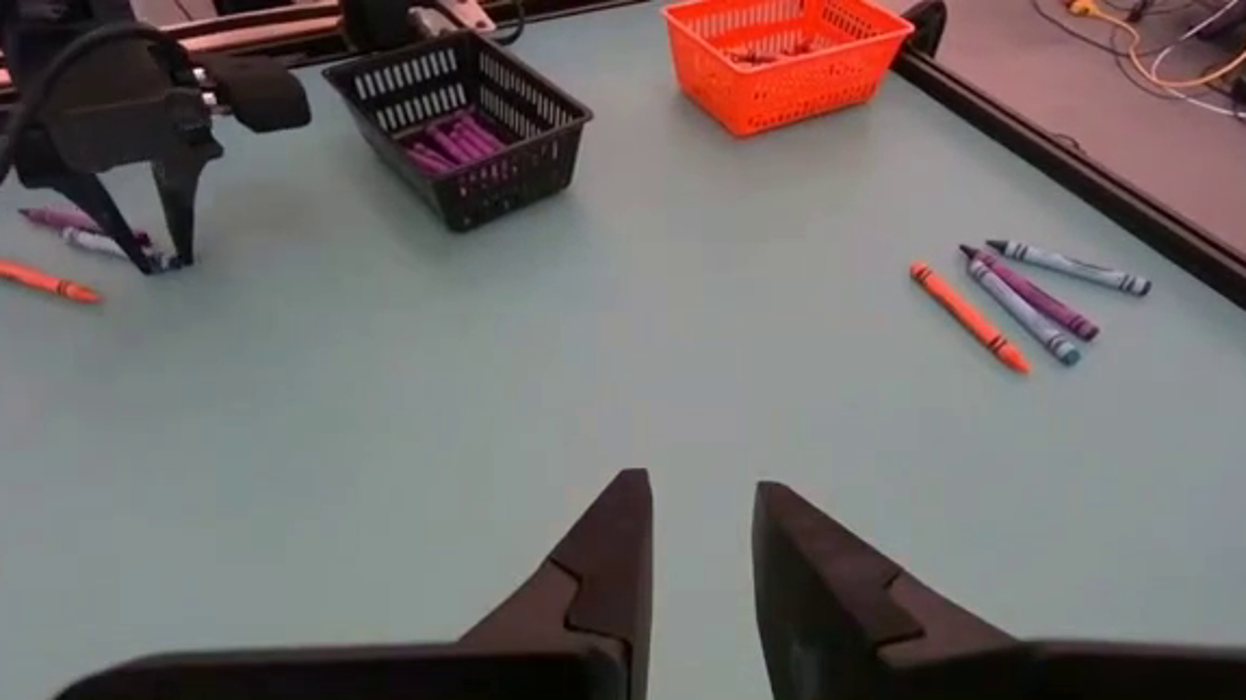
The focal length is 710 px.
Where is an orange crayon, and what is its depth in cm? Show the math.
Position in the image: (982, 328)
Edges: (913, 265), (1027, 371)
Size in pixels = √((1027 − 913)² + (371 − 265)²) = 156 px
Physical size ≈ 8.8 cm
Depth = focal length × physical size / size in pixels = 710 × 8.8 / 156 = 40.1 cm
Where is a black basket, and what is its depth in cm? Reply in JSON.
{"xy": [408, 85], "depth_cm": 47.7}
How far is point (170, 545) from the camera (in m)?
0.292
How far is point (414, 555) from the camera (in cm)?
29.0
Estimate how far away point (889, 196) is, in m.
0.465
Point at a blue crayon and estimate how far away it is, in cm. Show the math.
Position in the image: (1039, 326)
Edges: (971, 261), (1075, 362)
Size in pixels = √((1075 − 971)² + (362 − 261)²) = 145 px
Physical size ≈ 8.3 cm
Depth = focal length × physical size / size in pixels = 710 × 8.3 / 145 = 40.6 cm
